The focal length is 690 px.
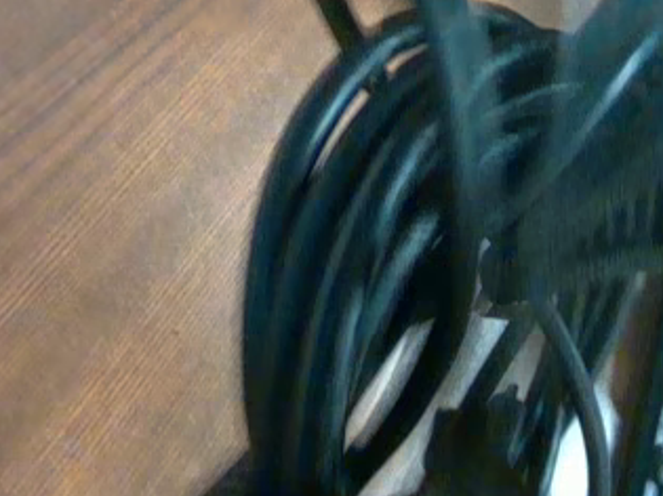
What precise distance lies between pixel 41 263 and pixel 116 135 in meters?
0.067

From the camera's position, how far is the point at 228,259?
1.025 ft

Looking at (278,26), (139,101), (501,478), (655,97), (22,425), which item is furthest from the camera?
(278,26)

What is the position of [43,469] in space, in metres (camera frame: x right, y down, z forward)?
(-0.104, 0.080, 0.255)

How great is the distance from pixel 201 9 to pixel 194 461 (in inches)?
8.60

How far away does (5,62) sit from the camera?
299mm

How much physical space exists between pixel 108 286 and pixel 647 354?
304mm

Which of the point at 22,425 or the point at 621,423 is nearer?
the point at 22,425

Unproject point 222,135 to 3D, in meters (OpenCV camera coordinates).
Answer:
(-0.051, -0.054, 0.332)

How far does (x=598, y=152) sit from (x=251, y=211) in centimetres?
22.1

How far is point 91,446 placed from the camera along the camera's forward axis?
26.5 centimetres

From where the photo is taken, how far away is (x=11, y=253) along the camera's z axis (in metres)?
0.275

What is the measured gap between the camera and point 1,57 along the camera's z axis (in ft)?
0.979

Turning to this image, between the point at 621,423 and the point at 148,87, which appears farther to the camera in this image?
the point at 621,423

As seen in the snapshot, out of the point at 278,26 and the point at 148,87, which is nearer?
the point at 148,87

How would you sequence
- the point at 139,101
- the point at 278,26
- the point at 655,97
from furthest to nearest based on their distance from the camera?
the point at 278,26 → the point at 139,101 → the point at 655,97

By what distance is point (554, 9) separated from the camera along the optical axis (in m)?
0.482

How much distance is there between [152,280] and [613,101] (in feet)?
0.714

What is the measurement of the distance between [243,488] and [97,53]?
0.920ft

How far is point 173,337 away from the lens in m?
0.291

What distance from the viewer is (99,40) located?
320 millimetres

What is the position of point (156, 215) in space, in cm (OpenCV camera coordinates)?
(-7.5, -1.4, 30.5)

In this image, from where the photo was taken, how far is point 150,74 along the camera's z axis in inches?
12.83
